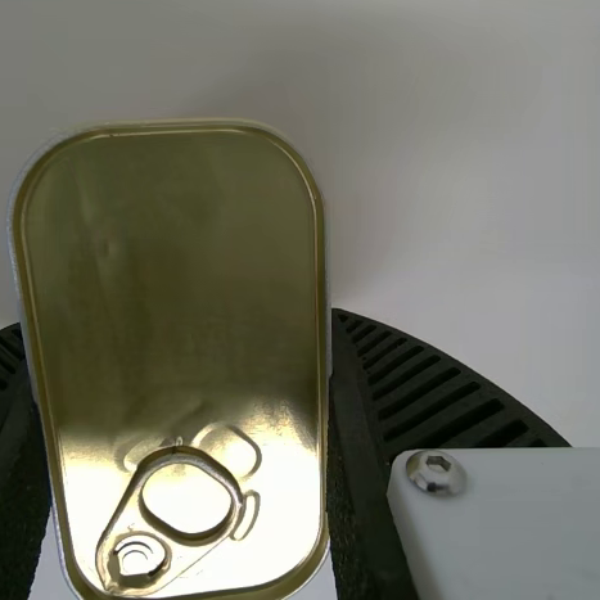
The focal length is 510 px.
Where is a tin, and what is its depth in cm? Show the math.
Location: (170, 267)
Endpoints: (30, 370), (324, 356)
Apparent size = √((324 - 30)² + (370 - 356)²) = 294 px
Real size ≈ 5.2 cm
Distance = focal length × real size / apparent size = 510 × 5.2 / 294 = 9.0 cm
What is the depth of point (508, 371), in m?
0.159
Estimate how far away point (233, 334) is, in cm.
9.0
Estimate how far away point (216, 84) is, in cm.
13.1
